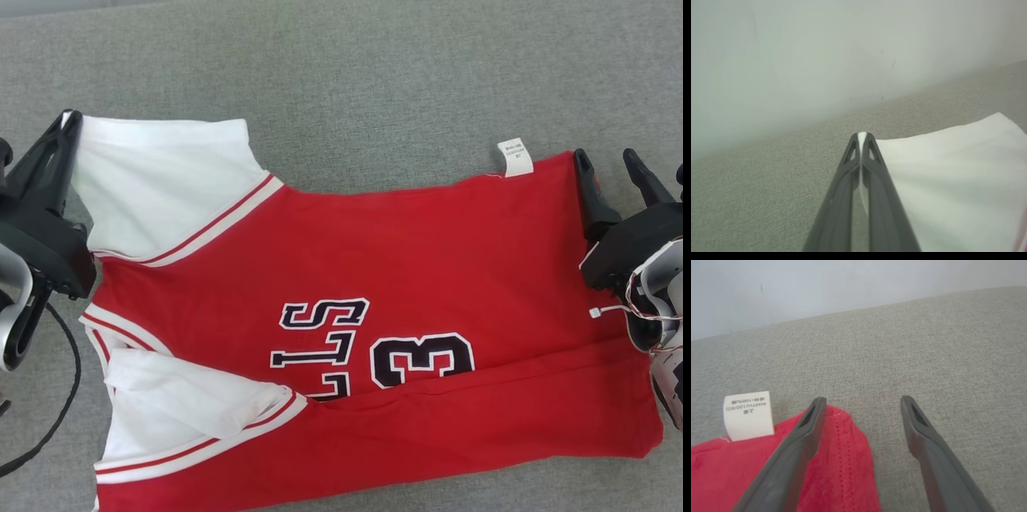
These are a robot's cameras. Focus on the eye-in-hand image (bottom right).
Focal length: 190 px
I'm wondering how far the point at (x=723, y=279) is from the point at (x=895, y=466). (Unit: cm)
45.0 cm.
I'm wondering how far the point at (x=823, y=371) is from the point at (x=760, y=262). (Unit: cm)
29.7 cm.
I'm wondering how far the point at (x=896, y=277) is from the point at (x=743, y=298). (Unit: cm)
30.7 cm.
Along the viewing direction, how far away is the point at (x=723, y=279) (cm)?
36.3 cm.
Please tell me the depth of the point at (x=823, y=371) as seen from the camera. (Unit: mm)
184 mm.
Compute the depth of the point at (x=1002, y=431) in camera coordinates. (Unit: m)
0.112 m.
